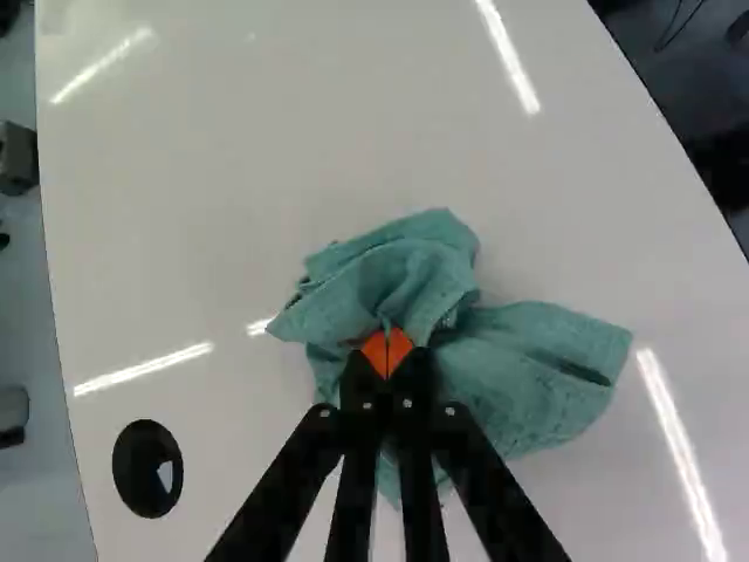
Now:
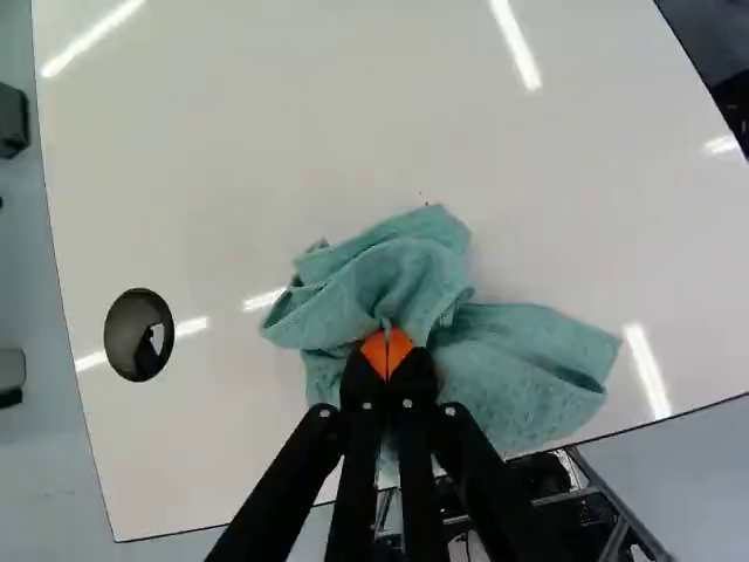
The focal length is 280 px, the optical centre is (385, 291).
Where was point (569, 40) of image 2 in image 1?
[593, 196]
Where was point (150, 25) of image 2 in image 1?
[157, 143]
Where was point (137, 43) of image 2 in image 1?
[144, 162]
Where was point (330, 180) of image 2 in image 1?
hidden
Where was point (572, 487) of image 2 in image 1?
hidden
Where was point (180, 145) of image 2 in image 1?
[191, 278]
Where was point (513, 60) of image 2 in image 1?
[534, 215]
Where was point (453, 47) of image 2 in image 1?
[471, 197]
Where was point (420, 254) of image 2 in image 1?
moved
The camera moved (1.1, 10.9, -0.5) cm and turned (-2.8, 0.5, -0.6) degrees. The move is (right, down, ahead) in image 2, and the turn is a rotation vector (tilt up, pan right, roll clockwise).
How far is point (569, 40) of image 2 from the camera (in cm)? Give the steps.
Same point in image 1: (593, 196)
Lens distortion: too large to triangulate
Estimated depth ≈ 20.0 cm
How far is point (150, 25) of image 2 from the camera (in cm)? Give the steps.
Same point in image 1: (157, 143)
Lens distortion: too large to triangulate
Estimated depth ≈ 27.5 cm
